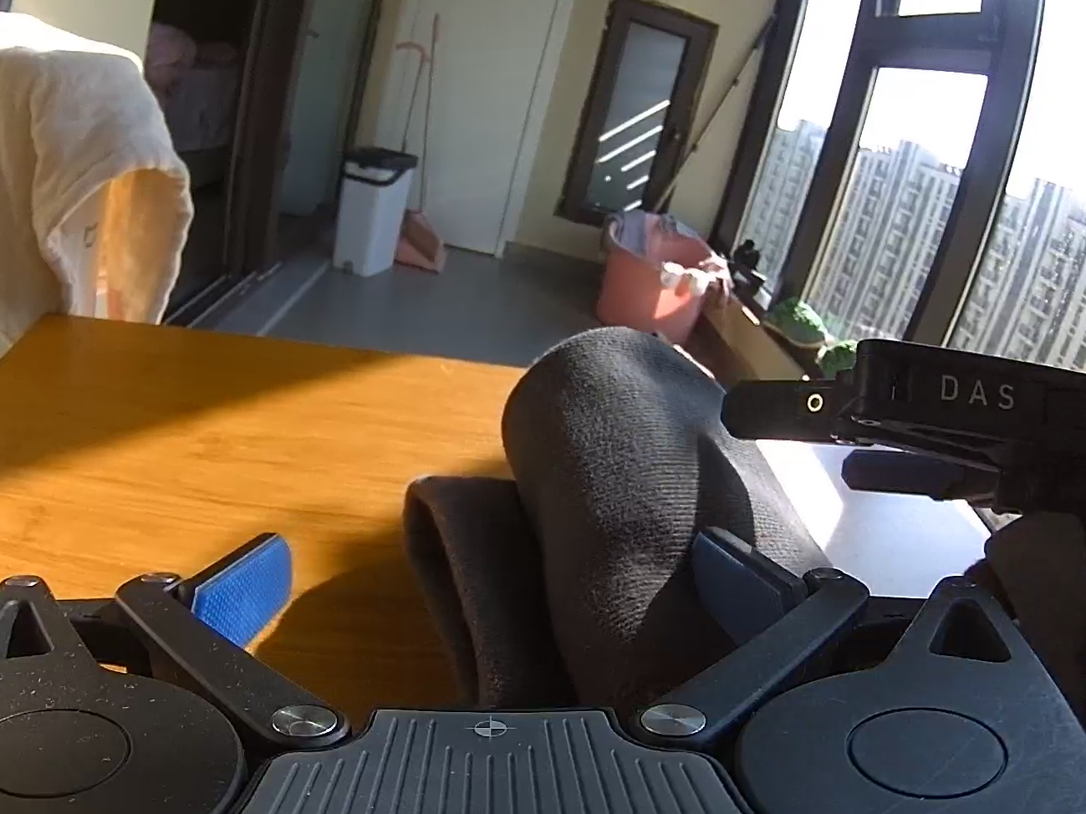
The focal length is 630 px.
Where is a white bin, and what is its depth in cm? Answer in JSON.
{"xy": [376, 177], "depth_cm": 184.7}
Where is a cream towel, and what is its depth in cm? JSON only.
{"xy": [47, 170], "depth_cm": 24.6}
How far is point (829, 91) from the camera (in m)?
1.824
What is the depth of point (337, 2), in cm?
194.4
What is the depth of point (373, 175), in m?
1.850
